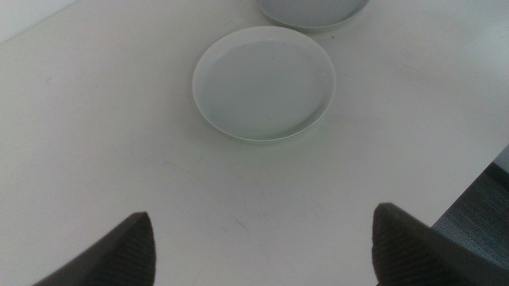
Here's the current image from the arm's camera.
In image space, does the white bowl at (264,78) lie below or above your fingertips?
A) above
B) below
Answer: A) above
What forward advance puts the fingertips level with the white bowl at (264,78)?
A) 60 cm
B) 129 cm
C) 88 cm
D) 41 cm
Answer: D) 41 cm
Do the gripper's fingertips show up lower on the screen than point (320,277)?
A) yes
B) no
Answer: B) no
